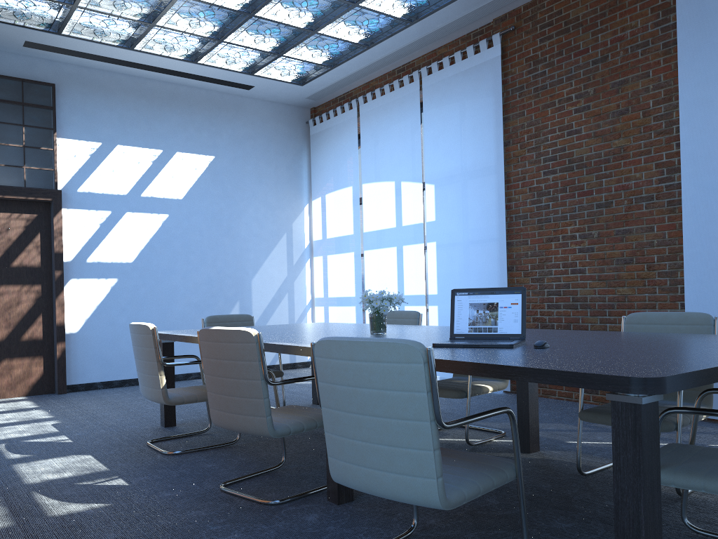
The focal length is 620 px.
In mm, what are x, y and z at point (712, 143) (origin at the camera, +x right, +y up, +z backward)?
(2750, 1171, -4830)

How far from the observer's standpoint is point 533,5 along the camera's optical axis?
6.25 m

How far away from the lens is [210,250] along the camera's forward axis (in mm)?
8625

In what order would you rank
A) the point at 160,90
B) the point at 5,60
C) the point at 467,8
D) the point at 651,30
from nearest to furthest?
the point at 651,30 → the point at 467,8 → the point at 5,60 → the point at 160,90

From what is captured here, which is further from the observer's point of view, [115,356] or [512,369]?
[115,356]

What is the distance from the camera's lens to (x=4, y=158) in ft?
23.3

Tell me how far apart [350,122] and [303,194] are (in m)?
1.43

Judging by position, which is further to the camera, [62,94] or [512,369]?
[62,94]

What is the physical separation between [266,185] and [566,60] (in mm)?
4683

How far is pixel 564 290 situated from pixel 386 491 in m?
4.38

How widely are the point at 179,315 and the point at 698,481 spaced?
281 inches

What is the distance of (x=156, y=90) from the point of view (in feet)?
27.0

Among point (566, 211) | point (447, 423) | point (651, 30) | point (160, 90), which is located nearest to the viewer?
point (447, 423)

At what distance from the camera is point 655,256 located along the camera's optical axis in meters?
5.29

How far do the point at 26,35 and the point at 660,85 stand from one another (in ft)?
21.1

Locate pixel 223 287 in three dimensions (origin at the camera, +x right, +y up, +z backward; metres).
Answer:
(-1.91, 0.10, -8.73)

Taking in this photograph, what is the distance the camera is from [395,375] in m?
2.04

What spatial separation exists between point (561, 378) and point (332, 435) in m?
0.85

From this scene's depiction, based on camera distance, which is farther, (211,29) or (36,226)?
(36,226)

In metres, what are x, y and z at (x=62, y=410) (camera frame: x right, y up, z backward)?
(-2.99, -1.17, -6.28)

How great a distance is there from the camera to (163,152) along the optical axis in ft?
27.1

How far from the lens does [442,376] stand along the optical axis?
7289 millimetres

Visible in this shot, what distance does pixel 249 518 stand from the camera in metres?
3.03
